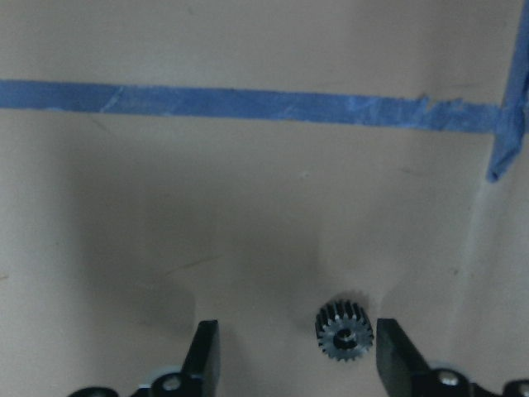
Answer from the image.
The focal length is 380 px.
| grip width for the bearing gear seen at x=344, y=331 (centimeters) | 2.1 |
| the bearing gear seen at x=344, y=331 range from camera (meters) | 0.150 |
